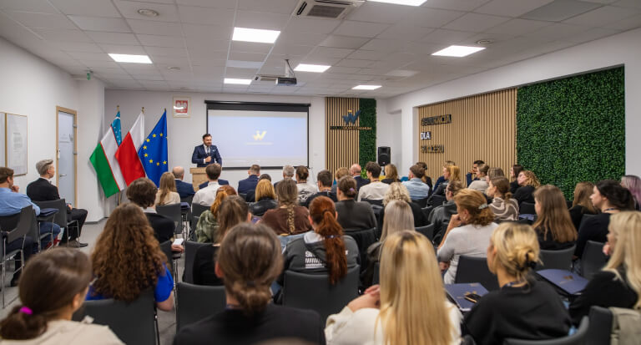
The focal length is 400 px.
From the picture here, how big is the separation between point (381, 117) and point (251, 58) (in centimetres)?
655

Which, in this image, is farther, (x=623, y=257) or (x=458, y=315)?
(x=623, y=257)

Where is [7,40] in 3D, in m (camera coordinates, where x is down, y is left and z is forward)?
(-1.91, 4.53, 5.73)

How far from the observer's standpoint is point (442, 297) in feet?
4.76

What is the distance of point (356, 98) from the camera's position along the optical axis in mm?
12398

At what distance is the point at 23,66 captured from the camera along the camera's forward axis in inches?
246

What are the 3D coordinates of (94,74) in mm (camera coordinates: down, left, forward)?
(-2109, 4875, 8547)

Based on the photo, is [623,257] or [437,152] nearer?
[623,257]

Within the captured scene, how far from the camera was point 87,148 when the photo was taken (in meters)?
8.88

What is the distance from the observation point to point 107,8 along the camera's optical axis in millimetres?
4555

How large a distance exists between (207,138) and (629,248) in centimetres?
890

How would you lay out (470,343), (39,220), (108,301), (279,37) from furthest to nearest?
(279,37), (39,220), (108,301), (470,343)

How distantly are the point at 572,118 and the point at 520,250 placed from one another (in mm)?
6198

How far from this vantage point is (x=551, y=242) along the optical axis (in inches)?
125

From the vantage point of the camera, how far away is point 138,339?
7.00ft

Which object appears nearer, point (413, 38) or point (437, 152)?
point (413, 38)

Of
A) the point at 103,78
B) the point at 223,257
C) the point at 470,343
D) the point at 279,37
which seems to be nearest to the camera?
the point at 223,257

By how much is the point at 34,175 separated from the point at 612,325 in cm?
772

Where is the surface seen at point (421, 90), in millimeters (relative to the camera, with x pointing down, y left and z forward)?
(-2231, -2744, 10797)

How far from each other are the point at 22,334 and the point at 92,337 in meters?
0.19

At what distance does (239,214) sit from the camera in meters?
2.69

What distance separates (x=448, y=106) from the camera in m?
10.1

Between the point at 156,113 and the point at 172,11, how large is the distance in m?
6.76
